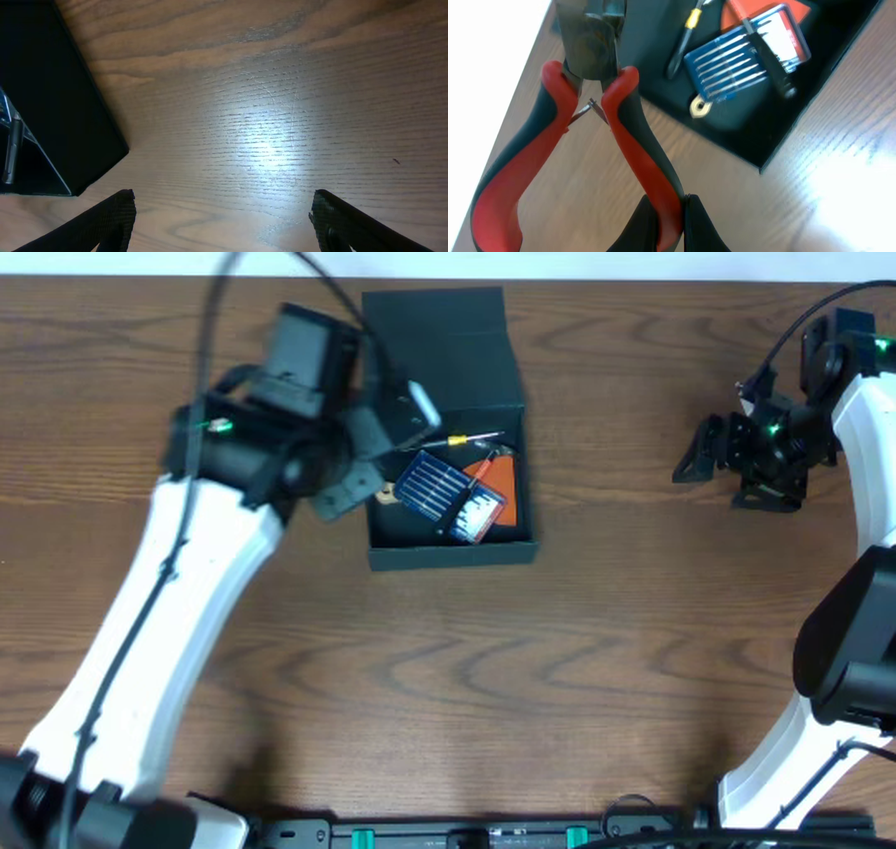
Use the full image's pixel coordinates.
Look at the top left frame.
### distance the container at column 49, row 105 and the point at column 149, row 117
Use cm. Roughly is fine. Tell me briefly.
About 9 cm apart.

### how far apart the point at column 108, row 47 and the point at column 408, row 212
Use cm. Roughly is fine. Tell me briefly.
About 32 cm apart.

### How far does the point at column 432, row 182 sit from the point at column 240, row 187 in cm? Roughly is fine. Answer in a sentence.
That's roughly 16 cm.

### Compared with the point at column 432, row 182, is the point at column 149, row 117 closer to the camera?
no

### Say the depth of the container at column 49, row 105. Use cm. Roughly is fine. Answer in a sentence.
I'd say 21 cm.

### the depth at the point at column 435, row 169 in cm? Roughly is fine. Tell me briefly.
Somewhere near 17 cm.

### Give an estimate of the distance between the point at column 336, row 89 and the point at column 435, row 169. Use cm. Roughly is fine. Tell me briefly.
About 10 cm apart.

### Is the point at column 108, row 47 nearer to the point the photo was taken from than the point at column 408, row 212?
no

